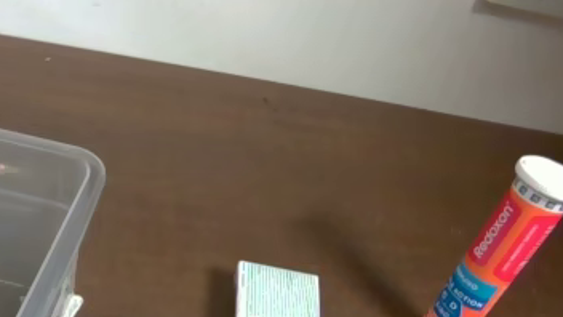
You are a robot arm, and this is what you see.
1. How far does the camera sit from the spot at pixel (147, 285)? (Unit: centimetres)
31 cm
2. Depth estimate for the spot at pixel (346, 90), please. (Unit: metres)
0.66 m
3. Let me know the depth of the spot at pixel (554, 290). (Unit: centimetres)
43 cm
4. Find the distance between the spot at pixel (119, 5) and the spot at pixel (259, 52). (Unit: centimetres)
17 cm
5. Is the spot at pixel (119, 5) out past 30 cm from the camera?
Yes
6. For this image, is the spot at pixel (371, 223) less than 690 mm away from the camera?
Yes
